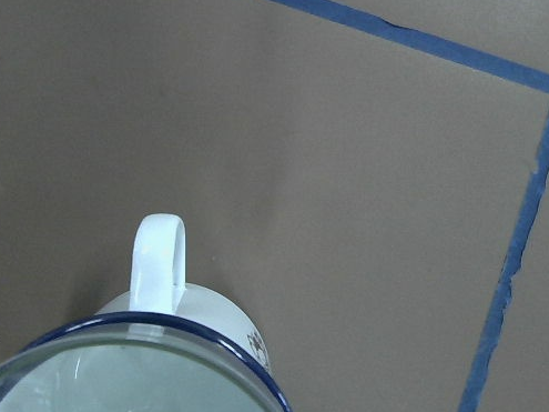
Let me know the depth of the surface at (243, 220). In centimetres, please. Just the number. 25.5
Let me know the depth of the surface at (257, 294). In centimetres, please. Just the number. 25.6
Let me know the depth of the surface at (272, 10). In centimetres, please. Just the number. 25.3
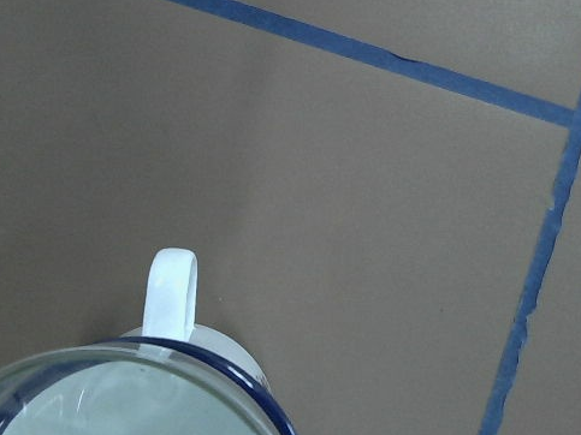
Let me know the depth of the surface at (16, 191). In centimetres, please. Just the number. 26.2
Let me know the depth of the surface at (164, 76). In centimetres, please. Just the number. 27.1
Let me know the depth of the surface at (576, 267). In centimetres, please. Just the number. 28.3
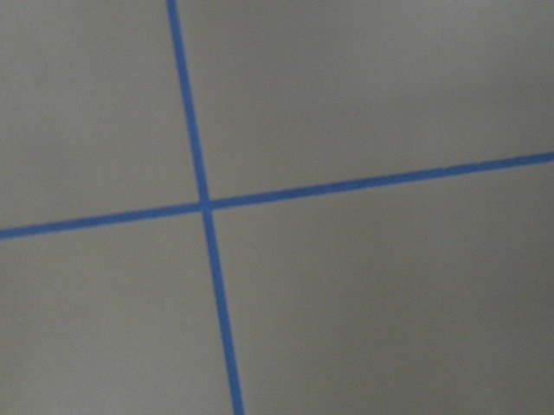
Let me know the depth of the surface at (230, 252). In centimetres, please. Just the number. 38.5
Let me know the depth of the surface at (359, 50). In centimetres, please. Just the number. 39.9
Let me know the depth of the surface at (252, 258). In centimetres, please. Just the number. 38.5
